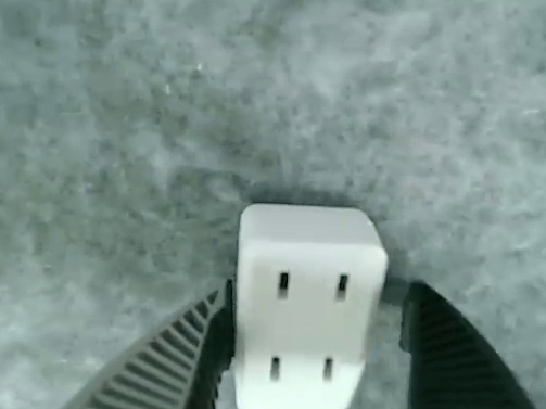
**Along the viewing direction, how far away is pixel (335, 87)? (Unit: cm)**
Somewhere near 10.1 centimeters.

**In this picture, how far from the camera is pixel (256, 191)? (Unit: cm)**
It's roughly 11.2 centimeters from the lens.

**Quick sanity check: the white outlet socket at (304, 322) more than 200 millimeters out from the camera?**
No.

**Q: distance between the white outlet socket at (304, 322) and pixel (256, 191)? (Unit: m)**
I get 0.031 meters.

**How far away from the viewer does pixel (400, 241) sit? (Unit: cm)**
Maybe 11.9 centimeters.

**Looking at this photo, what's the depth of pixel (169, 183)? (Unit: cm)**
11.0 centimeters.

